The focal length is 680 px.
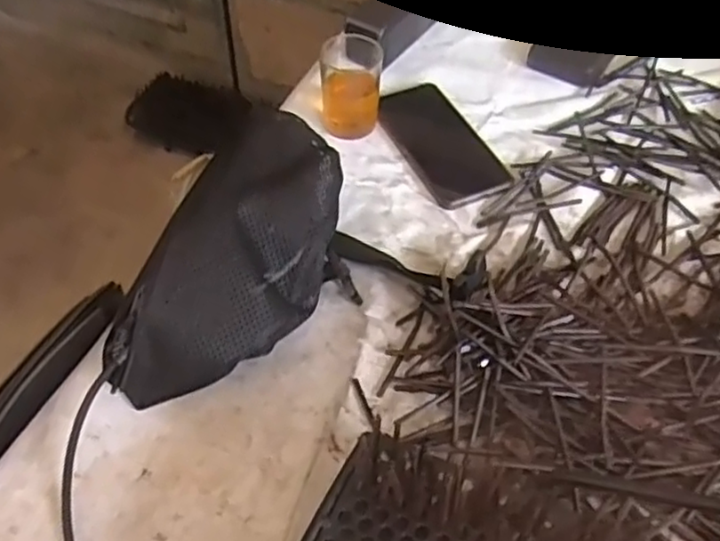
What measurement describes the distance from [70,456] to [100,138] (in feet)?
4.139

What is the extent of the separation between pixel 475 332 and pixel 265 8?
1.136 m

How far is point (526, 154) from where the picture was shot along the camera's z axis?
2.159 feet

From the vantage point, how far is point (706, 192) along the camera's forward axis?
626 millimetres

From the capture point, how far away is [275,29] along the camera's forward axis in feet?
4.777

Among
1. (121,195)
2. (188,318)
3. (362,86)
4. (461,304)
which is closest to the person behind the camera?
(188,318)

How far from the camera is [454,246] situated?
23.20 inches

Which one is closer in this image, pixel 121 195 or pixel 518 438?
pixel 518 438

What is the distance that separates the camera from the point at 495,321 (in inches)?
20.07

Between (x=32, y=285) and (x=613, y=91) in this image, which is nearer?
(x=613, y=91)

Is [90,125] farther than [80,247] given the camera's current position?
Yes

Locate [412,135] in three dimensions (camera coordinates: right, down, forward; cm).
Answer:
(5.2, -13.5, 68.4)

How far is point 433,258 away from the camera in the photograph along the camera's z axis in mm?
579

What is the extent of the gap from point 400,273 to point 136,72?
1244 millimetres

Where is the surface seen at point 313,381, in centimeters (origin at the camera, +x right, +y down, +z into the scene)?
(-3.4, 8.1, 49.9)

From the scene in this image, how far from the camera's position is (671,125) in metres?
0.685

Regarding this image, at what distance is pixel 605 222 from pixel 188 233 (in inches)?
14.29

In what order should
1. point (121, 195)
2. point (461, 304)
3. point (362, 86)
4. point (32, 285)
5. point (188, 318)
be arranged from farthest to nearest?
1. point (121, 195)
2. point (32, 285)
3. point (362, 86)
4. point (461, 304)
5. point (188, 318)

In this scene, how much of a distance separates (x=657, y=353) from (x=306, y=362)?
0.854 ft

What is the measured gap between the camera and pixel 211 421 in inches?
18.93

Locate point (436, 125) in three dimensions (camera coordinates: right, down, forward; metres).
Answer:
(0.078, -0.146, 0.689)

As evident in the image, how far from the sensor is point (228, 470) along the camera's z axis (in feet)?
1.489

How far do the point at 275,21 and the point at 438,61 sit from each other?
0.789 metres
